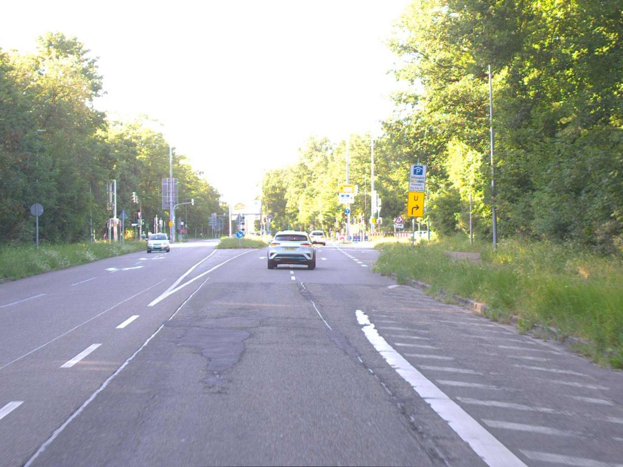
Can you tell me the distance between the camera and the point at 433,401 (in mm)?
12502

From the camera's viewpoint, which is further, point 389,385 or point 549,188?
point 549,188

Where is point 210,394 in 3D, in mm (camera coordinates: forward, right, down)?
(12775, -972, 1535)

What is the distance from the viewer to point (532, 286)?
22.6 m

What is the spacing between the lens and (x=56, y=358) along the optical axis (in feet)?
53.1

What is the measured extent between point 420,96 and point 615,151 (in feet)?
102

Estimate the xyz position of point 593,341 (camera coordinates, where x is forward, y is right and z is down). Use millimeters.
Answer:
(18180, 3841, 1461)

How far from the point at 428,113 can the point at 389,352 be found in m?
52.5

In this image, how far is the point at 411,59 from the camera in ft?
228

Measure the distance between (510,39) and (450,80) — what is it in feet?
101

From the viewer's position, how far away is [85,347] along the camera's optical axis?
57.7ft

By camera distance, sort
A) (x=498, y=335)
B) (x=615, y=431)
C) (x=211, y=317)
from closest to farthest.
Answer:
(x=615, y=431), (x=498, y=335), (x=211, y=317)

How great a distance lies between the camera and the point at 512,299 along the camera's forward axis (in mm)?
23737

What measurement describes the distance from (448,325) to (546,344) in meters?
3.52

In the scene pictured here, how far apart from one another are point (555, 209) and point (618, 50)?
12.7 meters

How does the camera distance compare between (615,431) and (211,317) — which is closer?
(615,431)

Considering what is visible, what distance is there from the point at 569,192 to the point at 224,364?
3033cm

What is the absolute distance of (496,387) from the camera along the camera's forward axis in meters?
13.6

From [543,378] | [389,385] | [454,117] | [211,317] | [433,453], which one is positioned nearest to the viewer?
[433,453]

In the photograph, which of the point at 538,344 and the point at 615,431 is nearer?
the point at 615,431

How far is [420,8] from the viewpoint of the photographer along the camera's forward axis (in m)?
70.6

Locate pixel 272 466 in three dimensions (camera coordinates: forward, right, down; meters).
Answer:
(8.89, -0.26, 1.55)

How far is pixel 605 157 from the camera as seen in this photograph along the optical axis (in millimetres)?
43458
